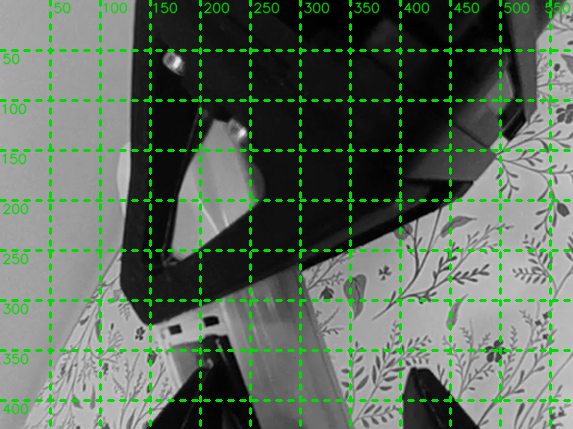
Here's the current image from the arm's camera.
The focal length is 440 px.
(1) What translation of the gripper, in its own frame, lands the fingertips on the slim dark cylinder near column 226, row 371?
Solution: Left: 0.8 inches, up: 0.1 inches, forward: 0.1 inches.
